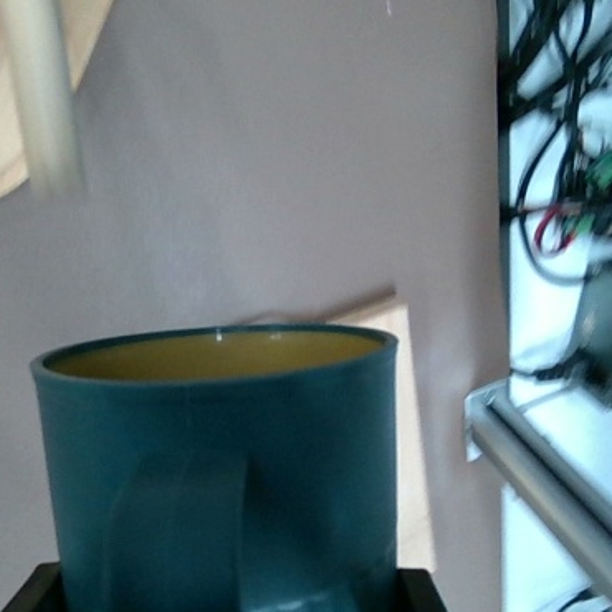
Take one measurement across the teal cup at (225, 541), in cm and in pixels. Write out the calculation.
Physical size ≈ 6.8 cm
Opposite edges: (58, 541), (394, 541)
Size in the image = 394 − 58 = 336 px
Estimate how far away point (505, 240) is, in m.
0.477
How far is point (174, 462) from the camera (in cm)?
10.7
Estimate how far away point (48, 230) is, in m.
0.364
